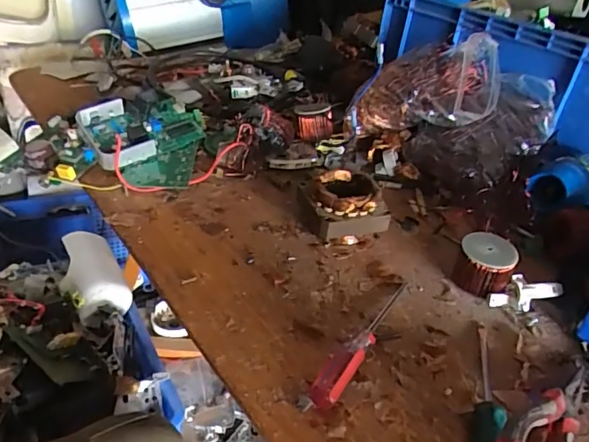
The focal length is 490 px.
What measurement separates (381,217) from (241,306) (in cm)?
17.5

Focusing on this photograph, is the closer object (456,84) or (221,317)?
(221,317)

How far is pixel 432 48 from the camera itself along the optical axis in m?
0.65

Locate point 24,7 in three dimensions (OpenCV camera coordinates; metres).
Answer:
(-0.714, -0.565, 1.305)

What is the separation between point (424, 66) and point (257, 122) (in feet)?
0.75

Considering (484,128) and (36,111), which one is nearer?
(484,128)

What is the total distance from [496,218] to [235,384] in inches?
13.26

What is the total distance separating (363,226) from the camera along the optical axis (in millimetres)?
512

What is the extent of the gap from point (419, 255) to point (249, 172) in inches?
9.29

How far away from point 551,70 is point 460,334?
43.0cm

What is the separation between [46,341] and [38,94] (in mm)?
382

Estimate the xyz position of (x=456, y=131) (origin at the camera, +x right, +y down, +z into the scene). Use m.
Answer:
(0.205, -0.114, 0.625)

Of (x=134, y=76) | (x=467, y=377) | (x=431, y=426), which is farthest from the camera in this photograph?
(x=134, y=76)

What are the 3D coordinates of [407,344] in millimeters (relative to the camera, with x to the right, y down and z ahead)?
(97, 106, 423)

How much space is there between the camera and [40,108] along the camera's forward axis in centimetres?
74.0

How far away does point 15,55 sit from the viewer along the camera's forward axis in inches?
48.15

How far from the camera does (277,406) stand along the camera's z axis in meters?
0.36

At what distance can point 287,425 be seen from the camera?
0.35 metres

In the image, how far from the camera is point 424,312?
0.46 meters

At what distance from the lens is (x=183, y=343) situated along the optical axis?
4.205 ft

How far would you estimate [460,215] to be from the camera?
555mm

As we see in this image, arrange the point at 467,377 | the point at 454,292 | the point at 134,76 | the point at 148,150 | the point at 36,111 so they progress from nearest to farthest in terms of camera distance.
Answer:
the point at 467,377
the point at 454,292
the point at 148,150
the point at 36,111
the point at 134,76

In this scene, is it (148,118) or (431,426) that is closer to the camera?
(431,426)
